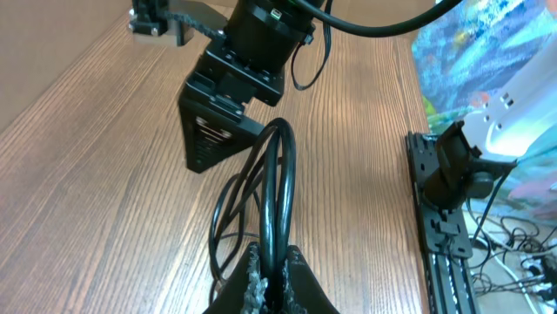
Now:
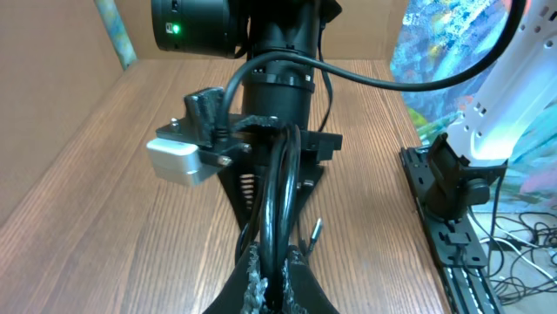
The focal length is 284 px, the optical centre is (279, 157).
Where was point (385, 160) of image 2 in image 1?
[391, 141]
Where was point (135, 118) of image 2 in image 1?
[140, 55]
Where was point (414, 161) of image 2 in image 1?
[419, 147]
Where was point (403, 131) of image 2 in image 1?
[413, 115]
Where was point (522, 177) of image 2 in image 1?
[514, 183]
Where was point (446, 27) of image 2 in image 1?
[479, 14]
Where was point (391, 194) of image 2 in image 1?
[390, 175]
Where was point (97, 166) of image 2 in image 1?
[94, 98]
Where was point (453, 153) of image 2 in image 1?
[466, 142]
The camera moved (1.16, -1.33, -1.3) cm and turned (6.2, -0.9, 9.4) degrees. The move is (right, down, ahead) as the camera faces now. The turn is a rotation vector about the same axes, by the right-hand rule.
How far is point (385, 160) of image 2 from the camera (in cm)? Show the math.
In image 1: (391, 141)
Lens distortion: small
Corrected for the turn = (391, 141) rotated by (-6.2, 0.9, -9.4) degrees = (394, 153)
Disparity in x = 394 - 385 = 9 px, too small to triangulate
Depth ≈ 58.3 cm
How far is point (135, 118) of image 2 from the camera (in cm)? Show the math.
In image 1: (140, 55)
Lens distortion: small
Corrected for the turn = (140, 55) rotated by (-6.2, 0.9, -9.4) degrees = (137, 112)
Disparity in y = 112 - 118 = -6 px, too small to triangulate
Depth ≈ 69.6 cm
